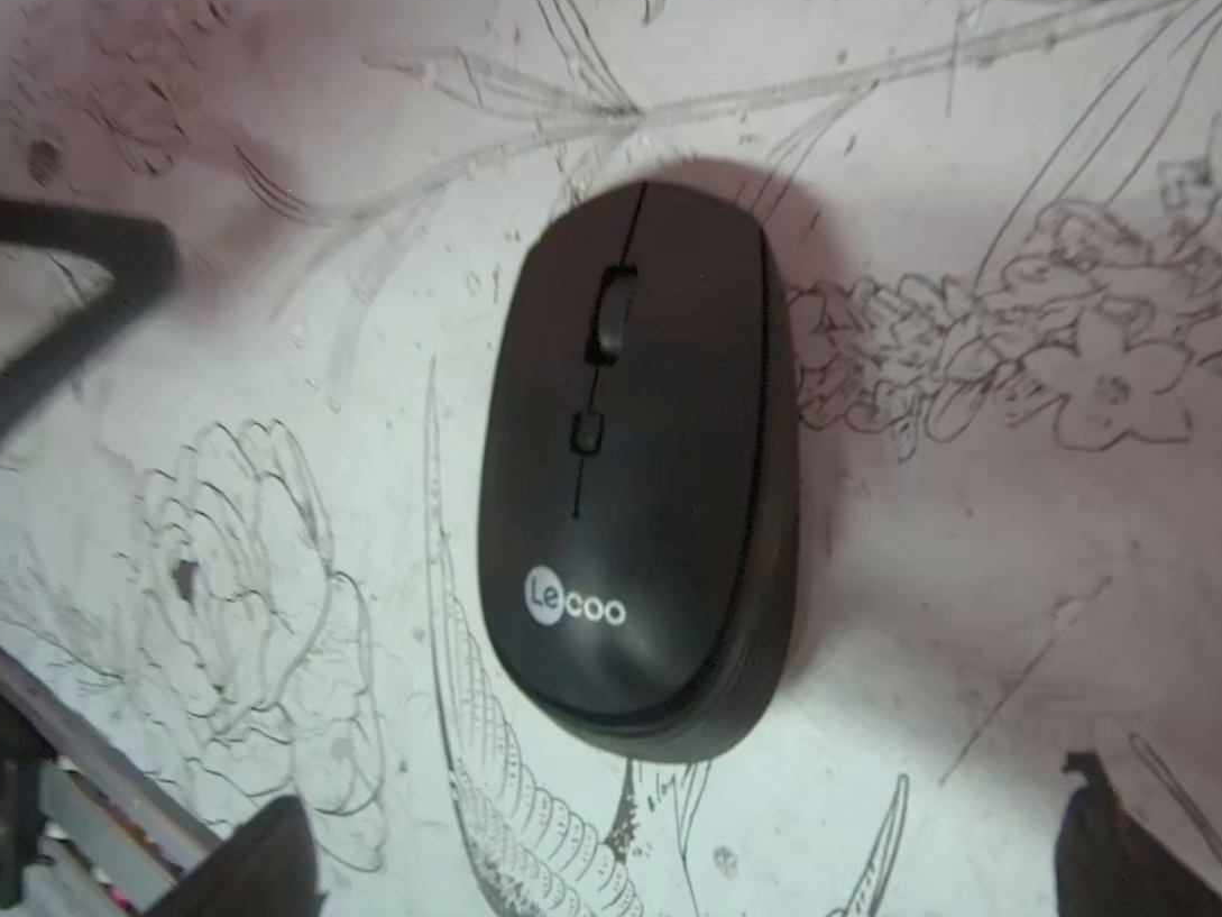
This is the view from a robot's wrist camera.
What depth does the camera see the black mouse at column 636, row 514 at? The black mouse at column 636, row 514 sits about 12.2 centimeters away.
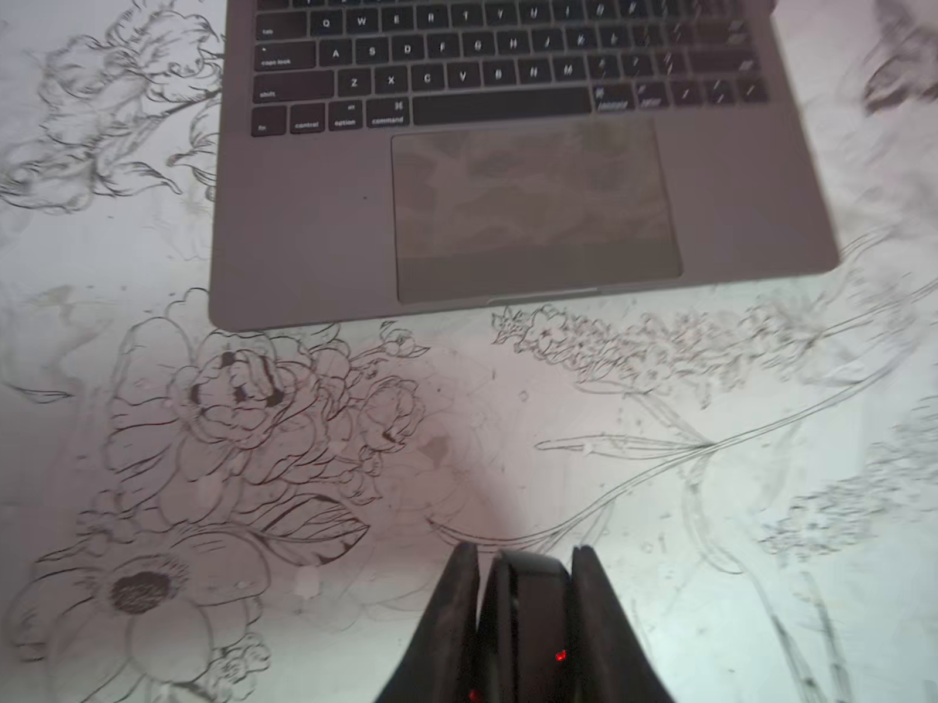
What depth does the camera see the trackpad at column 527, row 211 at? The trackpad at column 527, row 211 sits about 19.6 centimeters away.
